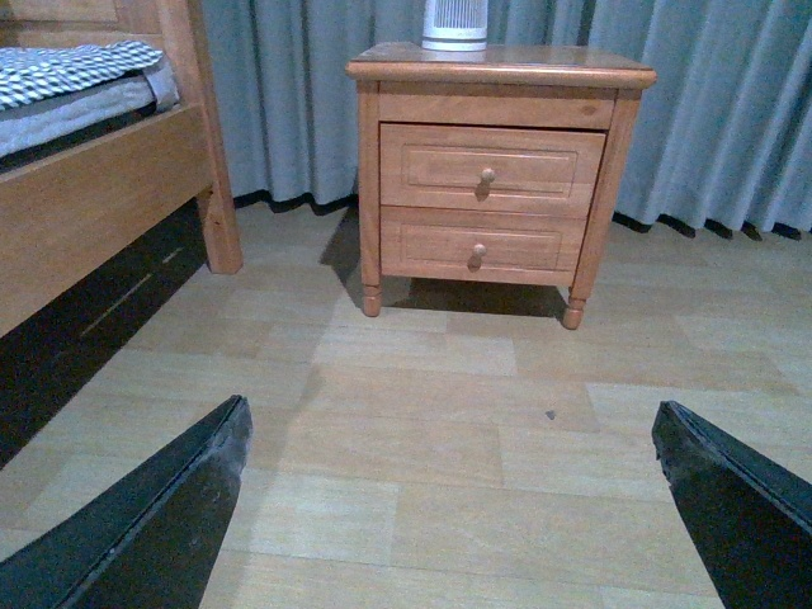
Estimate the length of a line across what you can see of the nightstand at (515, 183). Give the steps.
Physical size ≈ 43.6 cm
Edge pixels: (360, 173), (617, 191)
Size in pixels = √((617 - 360)² + (191 - 173)²) = 258 px
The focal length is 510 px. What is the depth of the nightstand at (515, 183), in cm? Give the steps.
Distance from the camera = focal length · physical size / size in pixels = 510 · 43.6 / 258 = 86.2 cm
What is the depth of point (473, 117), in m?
0.809
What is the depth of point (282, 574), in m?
0.593
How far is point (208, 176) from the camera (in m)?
1.016
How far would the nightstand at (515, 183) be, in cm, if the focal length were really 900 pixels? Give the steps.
Distance from the camera = focal length · physical size / size in pixels = 900 · 43.6 / 258 = 152.1 cm
